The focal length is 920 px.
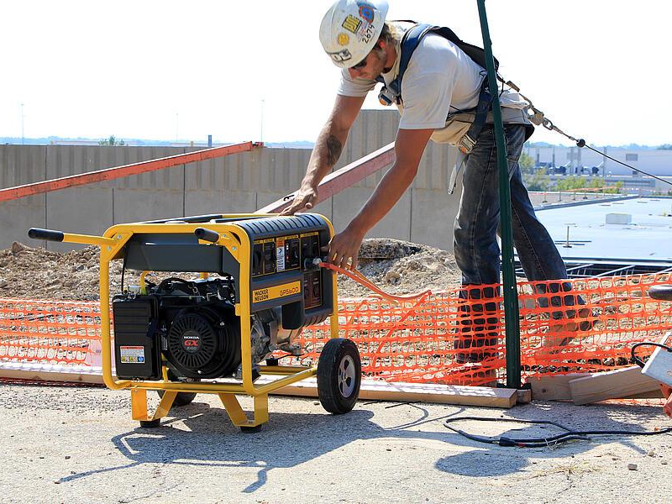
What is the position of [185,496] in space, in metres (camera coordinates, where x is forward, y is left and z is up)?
(3.33, 0.55, -0.88)

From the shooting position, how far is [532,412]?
4.69 m

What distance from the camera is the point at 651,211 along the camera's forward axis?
50.6 ft

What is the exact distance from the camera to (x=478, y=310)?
5.36 meters

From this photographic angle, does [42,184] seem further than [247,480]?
Yes

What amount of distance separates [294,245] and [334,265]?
23 centimetres

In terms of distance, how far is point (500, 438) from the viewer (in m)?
4.02

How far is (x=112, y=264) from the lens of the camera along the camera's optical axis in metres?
10.3

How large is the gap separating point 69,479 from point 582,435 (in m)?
2.20

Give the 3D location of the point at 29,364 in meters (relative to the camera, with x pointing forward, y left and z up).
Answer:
(5.67, 1.88, -0.69)

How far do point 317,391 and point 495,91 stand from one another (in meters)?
1.81

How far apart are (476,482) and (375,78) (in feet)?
7.51

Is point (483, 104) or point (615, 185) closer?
point (483, 104)

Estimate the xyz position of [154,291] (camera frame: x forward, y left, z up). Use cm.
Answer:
(447, 88, -19)

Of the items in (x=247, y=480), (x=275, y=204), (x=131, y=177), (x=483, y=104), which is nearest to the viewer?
(x=247, y=480)

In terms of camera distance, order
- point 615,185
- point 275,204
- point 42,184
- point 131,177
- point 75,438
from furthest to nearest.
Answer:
point 615,185 → point 131,177 → point 42,184 → point 275,204 → point 75,438

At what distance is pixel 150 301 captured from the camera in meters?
4.25

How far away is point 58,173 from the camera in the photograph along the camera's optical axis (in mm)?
13633

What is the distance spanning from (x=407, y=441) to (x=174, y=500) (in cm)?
117

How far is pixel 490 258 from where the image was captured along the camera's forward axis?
5.29m

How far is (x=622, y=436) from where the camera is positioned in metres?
4.09

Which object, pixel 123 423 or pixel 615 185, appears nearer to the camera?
pixel 123 423

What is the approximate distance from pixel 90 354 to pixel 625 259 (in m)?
6.22
